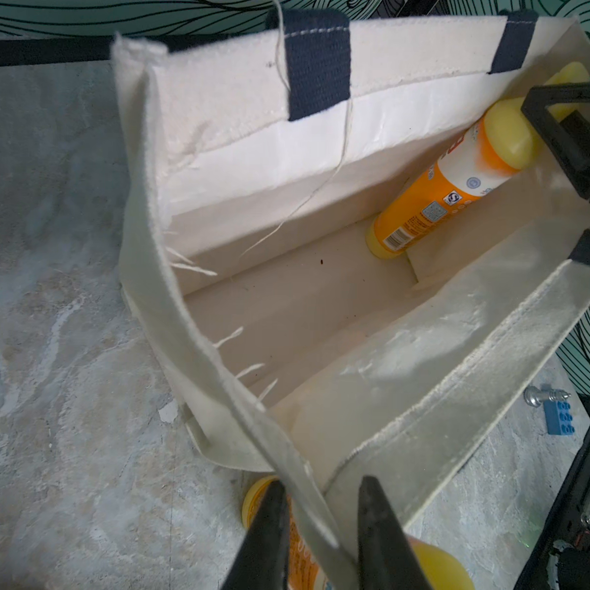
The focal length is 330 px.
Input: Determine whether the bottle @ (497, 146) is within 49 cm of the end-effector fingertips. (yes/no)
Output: yes
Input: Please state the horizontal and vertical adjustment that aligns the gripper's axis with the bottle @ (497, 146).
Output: right by 13.4 cm, then up by 7.3 cm
